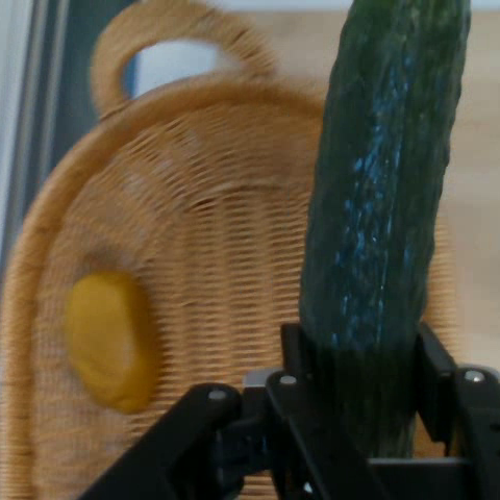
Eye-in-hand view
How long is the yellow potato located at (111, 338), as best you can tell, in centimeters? 9.0 cm.
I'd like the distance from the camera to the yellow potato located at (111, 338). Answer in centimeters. 37.8 cm.
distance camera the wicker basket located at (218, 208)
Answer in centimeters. 42.1 cm.
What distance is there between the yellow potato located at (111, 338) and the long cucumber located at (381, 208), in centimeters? 26.1 cm.
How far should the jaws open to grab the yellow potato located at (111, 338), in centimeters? 5.6 cm.
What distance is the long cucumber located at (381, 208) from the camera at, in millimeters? 150 mm.
